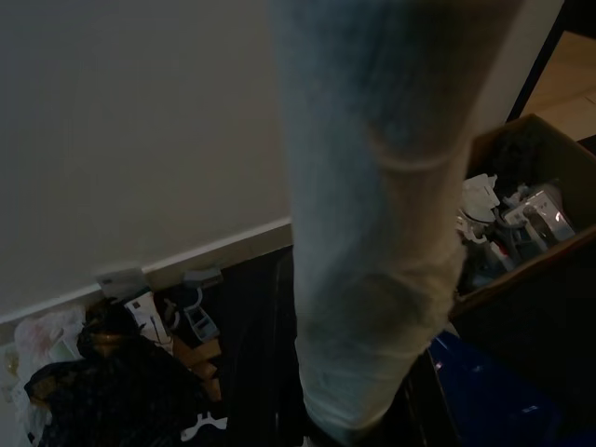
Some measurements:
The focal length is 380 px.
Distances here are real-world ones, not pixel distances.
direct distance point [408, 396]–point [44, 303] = 0.80 m
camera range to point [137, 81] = 0.44 m
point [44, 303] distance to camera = 0.69 m
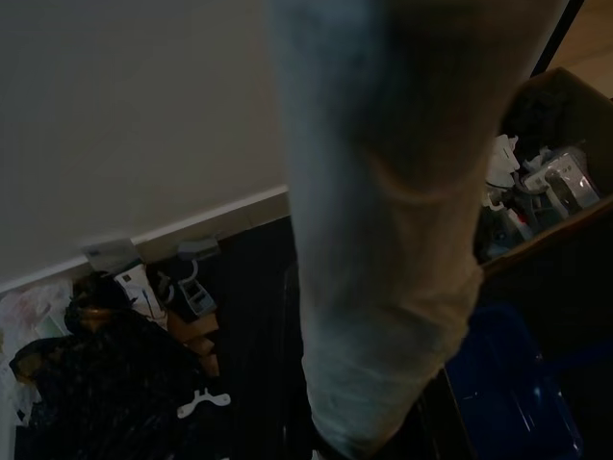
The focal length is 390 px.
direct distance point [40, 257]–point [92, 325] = 0.17 m
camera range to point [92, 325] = 0.58 m
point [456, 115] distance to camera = 0.04 m
